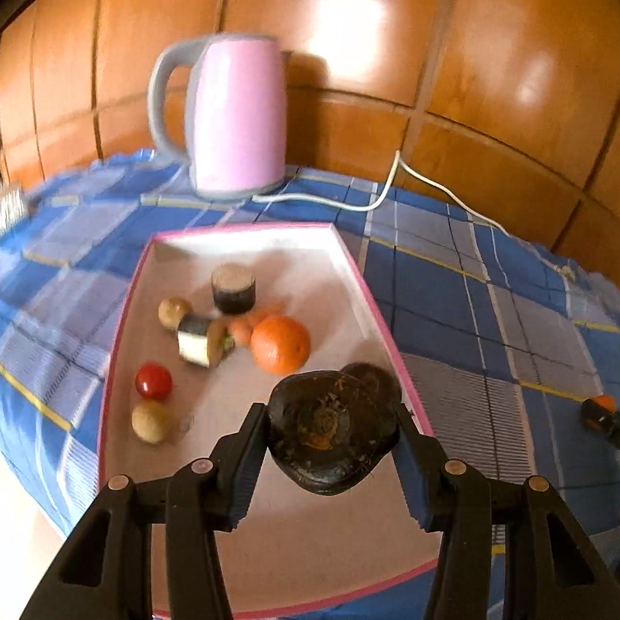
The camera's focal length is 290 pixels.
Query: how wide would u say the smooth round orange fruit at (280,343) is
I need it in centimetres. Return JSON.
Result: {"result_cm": 3.8}
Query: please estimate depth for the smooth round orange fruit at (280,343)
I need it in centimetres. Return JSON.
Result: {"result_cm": 17.5}
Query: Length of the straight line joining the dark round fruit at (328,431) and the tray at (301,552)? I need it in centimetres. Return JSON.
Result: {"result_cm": 8.8}
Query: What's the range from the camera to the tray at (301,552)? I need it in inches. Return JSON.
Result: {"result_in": 5.0}
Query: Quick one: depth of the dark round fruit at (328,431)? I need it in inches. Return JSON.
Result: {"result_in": 4.0}
